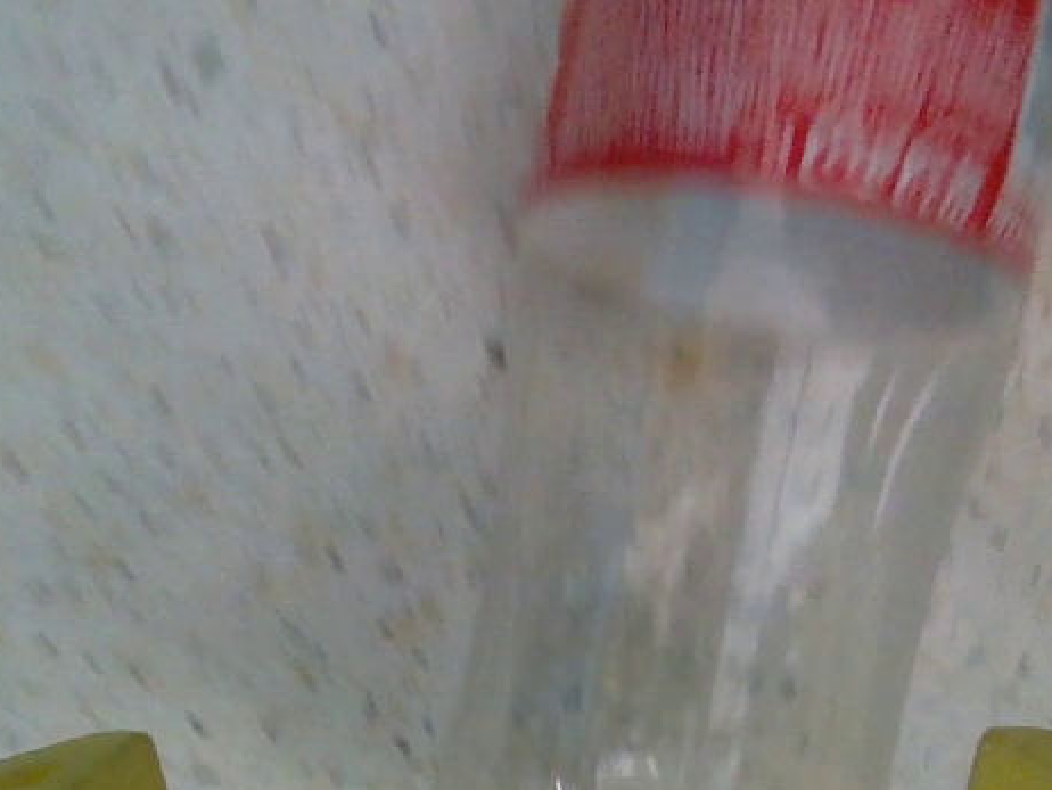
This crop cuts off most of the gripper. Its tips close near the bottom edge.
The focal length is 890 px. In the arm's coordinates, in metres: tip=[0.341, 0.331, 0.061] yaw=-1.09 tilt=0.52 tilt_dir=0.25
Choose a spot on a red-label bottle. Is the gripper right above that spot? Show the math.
Red-label bottle: pixel (732, 483)
Where the gripper would land: (525, 678)
Gap right in the picture: about 0.034 m
Gap up in the picture: about 0.031 m
Picture right, in the arm's axes = (cos(yaw), sin(yaw)) = (cos(-1.09), sin(-1.09)) = (0.462, -0.887)
Picture up, in the arm's axes = (-sin(yaw), cos(yaw)) = (0.887, 0.462)
Move = gap right * picture right + gap up * picture up = 0.034 * (0.462, -0.887) + 0.031 * (0.887, 0.462) = (0.043, -0.016) m
New position = tip + move = (0.341, 0.331) + (0.043, -0.016) = (0.384, 0.315) m
Length of the move = sqrt(0.043^2 + (-0.016)^2) = 0.046 m
Lined up (within 0.02 m)? 0.046 >= 0.02, so no
